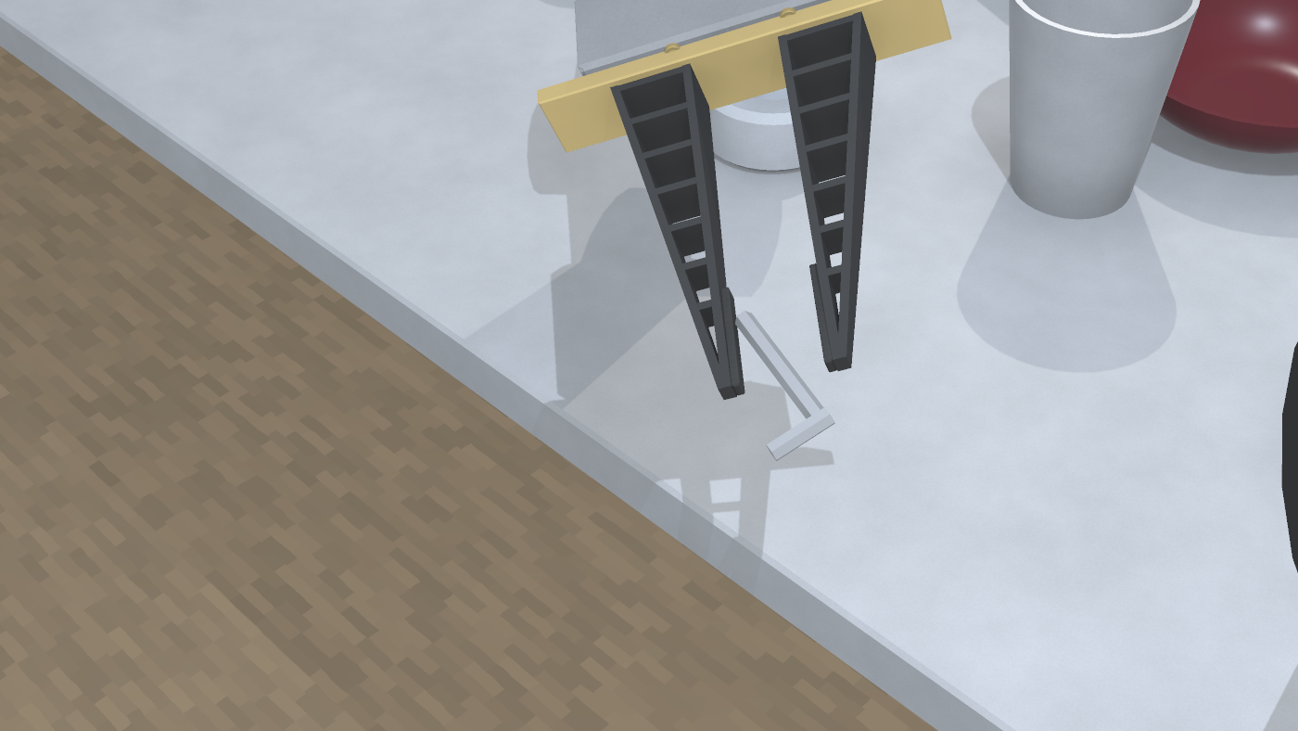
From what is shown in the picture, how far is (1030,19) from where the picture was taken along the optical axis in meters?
0.73

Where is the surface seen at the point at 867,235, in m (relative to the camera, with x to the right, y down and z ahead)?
(0.104, -0.062, 0.792)

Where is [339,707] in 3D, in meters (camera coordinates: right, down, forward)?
(-0.267, 0.294, 1.433)

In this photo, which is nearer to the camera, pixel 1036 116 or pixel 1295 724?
pixel 1295 724

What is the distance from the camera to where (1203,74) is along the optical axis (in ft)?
2.87

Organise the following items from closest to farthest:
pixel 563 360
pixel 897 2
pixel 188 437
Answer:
pixel 897 2 < pixel 563 360 < pixel 188 437

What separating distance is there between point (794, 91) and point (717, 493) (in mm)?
258

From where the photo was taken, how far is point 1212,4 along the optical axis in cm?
88.7

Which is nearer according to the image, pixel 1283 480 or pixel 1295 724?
pixel 1283 480

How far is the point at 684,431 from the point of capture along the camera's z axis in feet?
2.30

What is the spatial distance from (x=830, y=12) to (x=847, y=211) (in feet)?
0.22

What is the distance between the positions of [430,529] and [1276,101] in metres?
0.94

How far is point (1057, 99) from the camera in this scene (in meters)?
0.75

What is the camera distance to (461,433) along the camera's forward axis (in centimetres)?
167.2

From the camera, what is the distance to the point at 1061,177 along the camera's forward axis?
77.9 centimetres

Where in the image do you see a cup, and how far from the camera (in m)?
[1088,96], 0.740 m

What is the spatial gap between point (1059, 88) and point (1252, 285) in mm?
127

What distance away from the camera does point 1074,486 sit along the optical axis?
67.0cm
